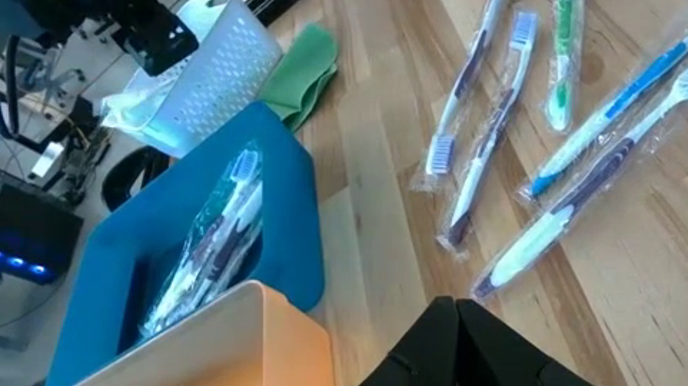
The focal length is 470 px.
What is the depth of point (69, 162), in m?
3.625
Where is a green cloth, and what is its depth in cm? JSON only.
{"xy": [305, 70], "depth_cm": 49.1}
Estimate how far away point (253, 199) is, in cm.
40.1
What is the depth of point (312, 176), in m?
0.412
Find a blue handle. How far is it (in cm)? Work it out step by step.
Pixel: (671, 57)
Edges: (606, 115), (685, 44)
Span in pixels = √((685 - 606)² + (115 - 44)²) = 106 px
Physical span ≈ 5.9 cm
Depth = focal length × physical span / span in pixels = 470 × 5.9 / 106 = 26.2 cm
